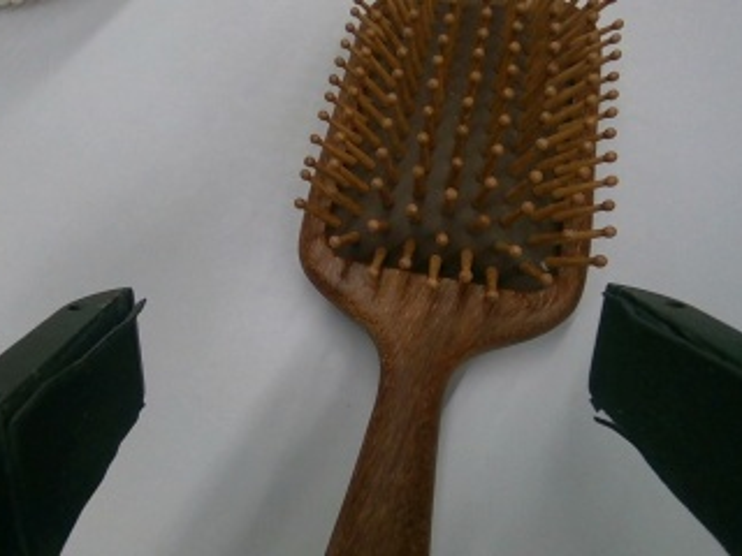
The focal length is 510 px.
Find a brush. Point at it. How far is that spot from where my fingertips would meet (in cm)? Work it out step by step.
Where the fingertips would meet: pixel (356, 311), depth ≈ 11.4 cm
Brush: pixel (455, 172), depth ≈ 13.6 cm
Forward = object depth - fingertip depth = 13.6 - 11.4 = 2.2 cm
Right of the fingertips ≈ 2.9 cm
Down from the fingertips ≈ -3.6 cm
Total distance = √(forward² + right² + down²) = √(2.2² + 2.9² + (-3.6)²) = 5.1 cm
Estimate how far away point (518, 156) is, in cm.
14.2
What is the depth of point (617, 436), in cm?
13.6
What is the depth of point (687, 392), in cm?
7.3
